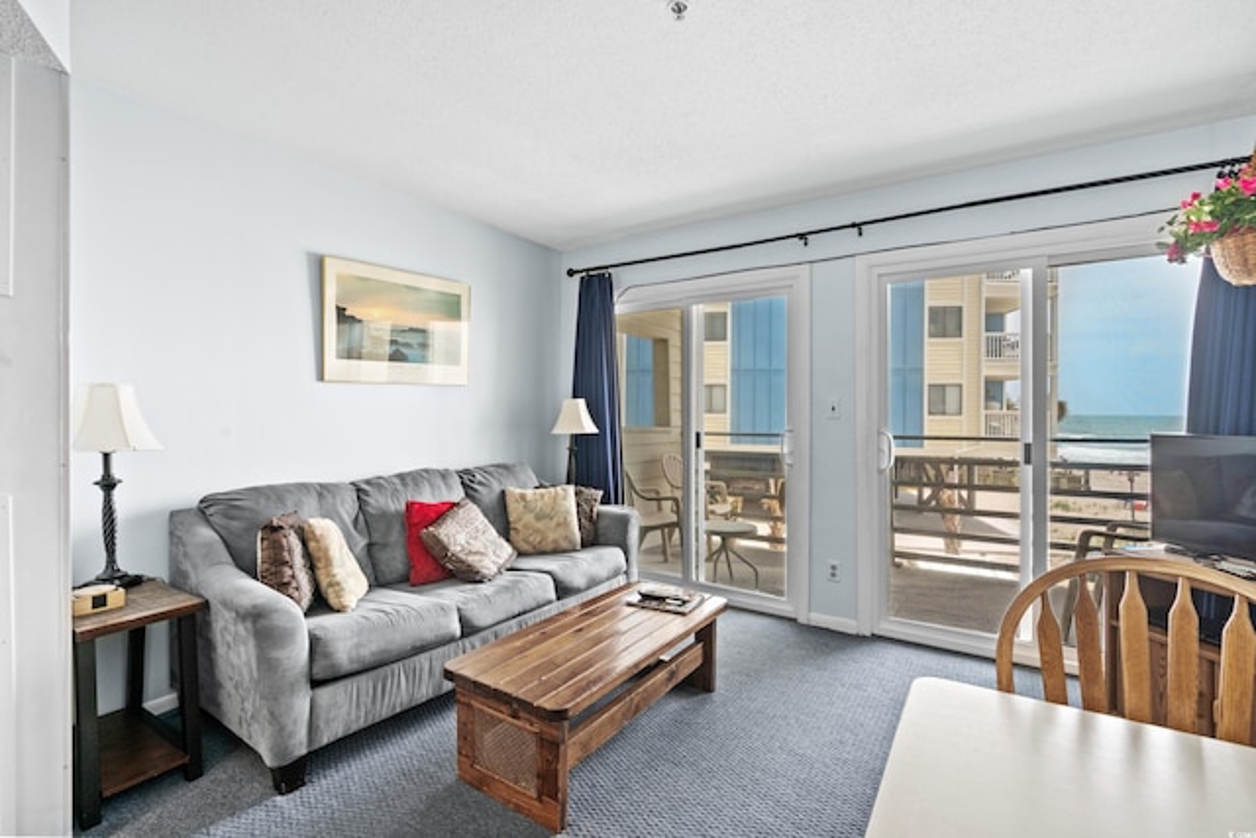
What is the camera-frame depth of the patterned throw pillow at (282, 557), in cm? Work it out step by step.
Opposite edges: (282, 514), (302, 611)
Actual size parallel to the image plane ≈ 38.9 cm
Size in pixels = √((302 - 282)² + (611 - 514)²) = 99 px
Focal length ≈ 610 px
Depth = focal length · actual size / size in pixels = 610 · 38.9 / 99 = 239.7 cm
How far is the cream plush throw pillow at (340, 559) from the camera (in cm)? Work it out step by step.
Opposite edges: (308, 519), (355, 607)
Actual size parallel to the image plane ≈ 41.7 cm
Size in pixels = √((355 - 308)² + (607 - 519)²) = 100 px
Depth = focal length · actual size / size in pixels = 610 · 41.7 / 100 = 254.4 cm
